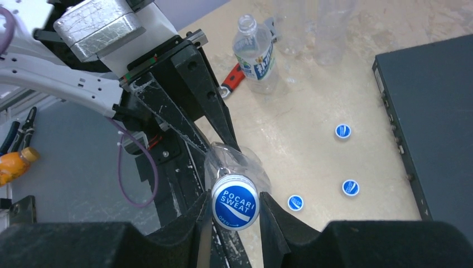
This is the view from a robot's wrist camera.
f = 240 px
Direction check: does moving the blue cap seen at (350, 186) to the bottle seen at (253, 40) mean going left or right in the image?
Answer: left
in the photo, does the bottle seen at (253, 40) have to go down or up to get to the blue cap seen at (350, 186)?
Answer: down
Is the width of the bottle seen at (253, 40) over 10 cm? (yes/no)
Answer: no
